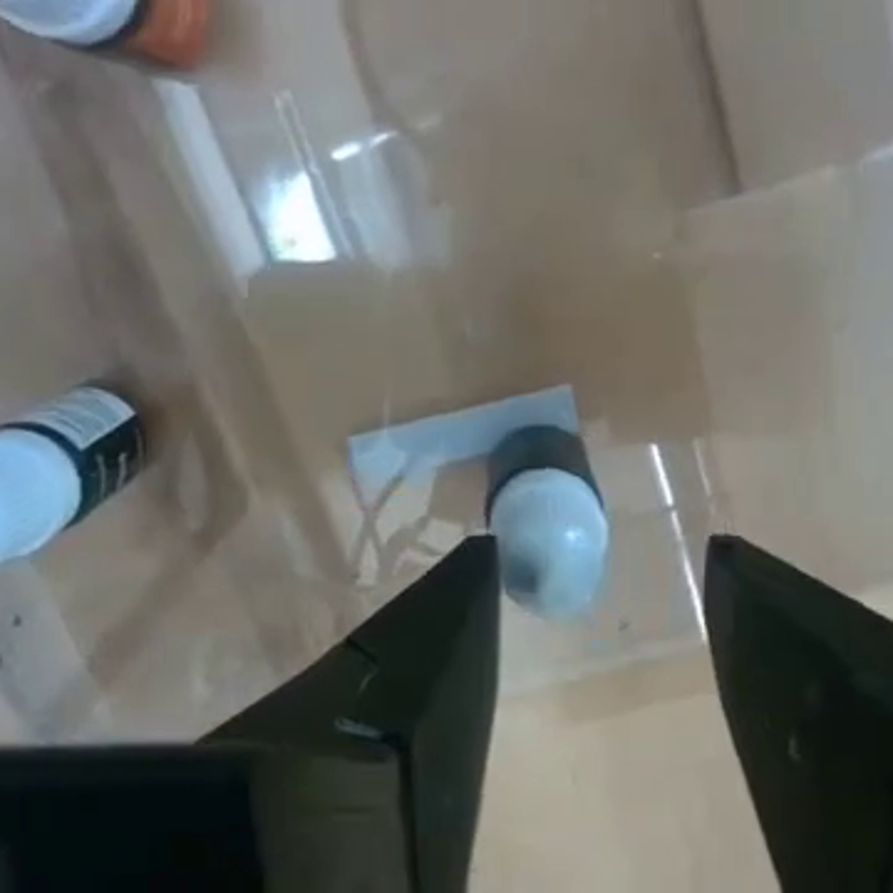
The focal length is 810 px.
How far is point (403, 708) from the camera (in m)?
0.063
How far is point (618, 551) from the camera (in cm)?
15.8
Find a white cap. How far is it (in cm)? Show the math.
Position in the image: (549, 517)
Edges: (549, 470), (549, 616)
Apparent span = 616 - 470 = 146 px
True span ≈ 2.1 cm
Distance from the camera = focal length × true span / apparent span = 810 × 2.1 / 146 = 11.7 cm
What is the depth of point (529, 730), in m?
0.170
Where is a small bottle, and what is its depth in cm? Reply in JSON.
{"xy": [31, 475], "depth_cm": 11.1}
